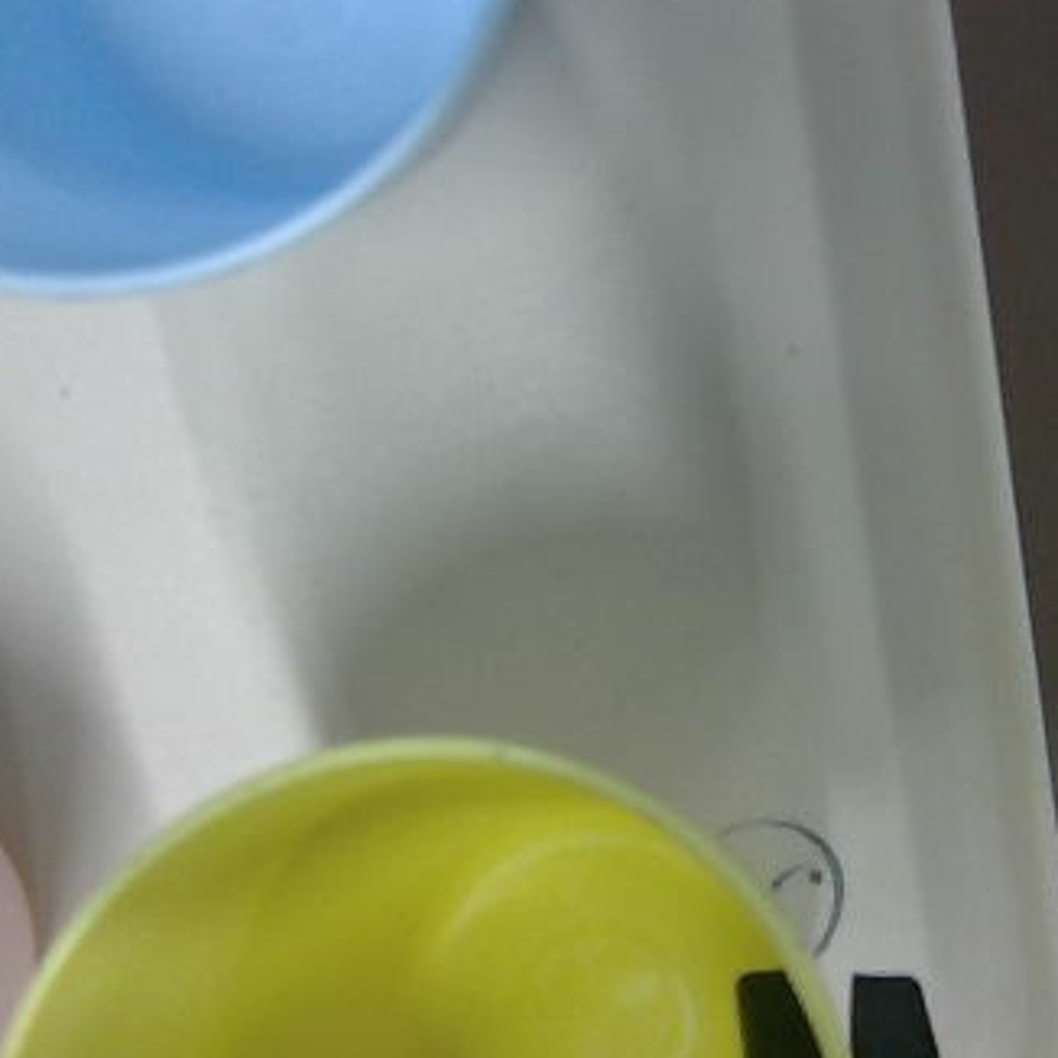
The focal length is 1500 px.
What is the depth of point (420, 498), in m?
0.203
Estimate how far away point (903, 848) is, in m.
0.216
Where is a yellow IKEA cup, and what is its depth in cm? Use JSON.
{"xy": [420, 975], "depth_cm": 19.8}
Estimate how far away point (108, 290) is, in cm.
11.9
